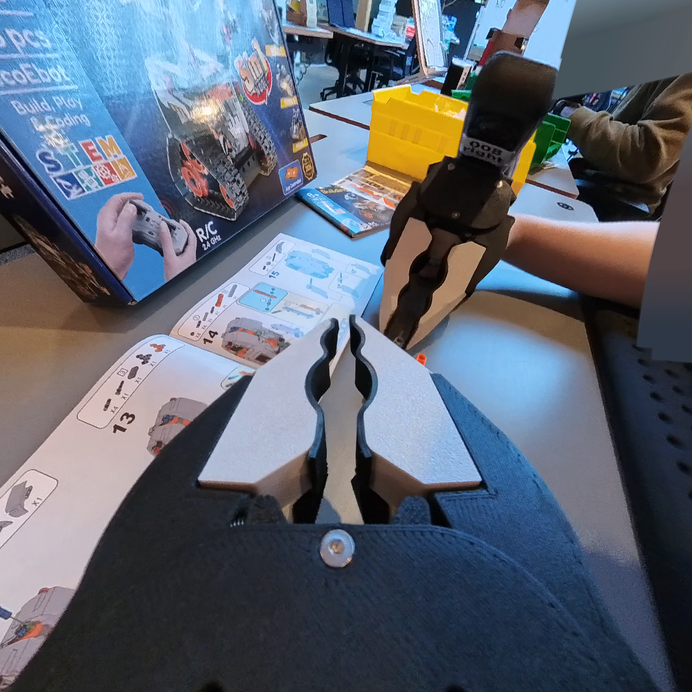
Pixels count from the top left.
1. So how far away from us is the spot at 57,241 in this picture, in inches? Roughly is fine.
That's 7 in.
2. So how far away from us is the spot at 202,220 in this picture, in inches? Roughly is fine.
That's 10 in.
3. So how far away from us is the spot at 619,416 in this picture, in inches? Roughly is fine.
That's 9 in.
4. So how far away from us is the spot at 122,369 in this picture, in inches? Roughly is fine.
That's 7 in.
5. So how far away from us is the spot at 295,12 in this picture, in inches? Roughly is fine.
That's 91 in.
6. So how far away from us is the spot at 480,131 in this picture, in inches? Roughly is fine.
That's 8 in.
